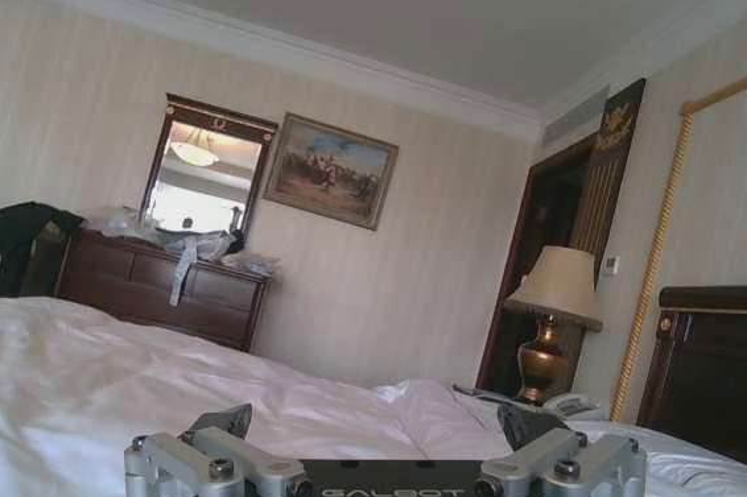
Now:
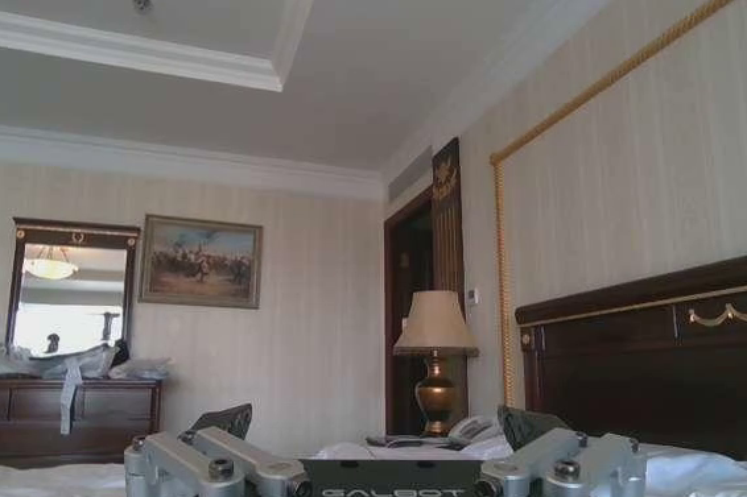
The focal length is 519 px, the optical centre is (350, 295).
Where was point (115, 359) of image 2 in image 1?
[230, 247]
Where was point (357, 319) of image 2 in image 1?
[474, 264]
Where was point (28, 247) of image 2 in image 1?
[176, 125]
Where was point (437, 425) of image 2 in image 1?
[533, 392]
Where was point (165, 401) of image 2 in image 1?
[267, 299]
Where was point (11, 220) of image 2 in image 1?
[164, 95]
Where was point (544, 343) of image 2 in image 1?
[687, 333]
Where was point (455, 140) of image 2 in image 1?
[642, 81]
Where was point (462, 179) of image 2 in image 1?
[637, 130]
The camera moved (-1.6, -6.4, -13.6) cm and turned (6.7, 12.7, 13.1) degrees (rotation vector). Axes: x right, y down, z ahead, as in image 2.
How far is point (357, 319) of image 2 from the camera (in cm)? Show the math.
In image 1: (474, 264)
Lens distortion: small
Without the rotation = (474, 264) rotated by (-6.7, -12.7, -13.1) degrees = (354, 311)
Parallax in y = 311 - 319 = -8 px, too small to triangulate
Estimated depth ~ 396.3 cm
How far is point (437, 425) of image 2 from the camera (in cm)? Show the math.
In image 1: (533, 392)
Lens distortion: small
Without the rotation = (533, 392) rotated by (-6.7, -12.7, -13.1) degrees = (438, 419)
Parallax in y = 419 - 425 = -6 px, too small to triangulate
Estimated depth ~ 259.0 cm
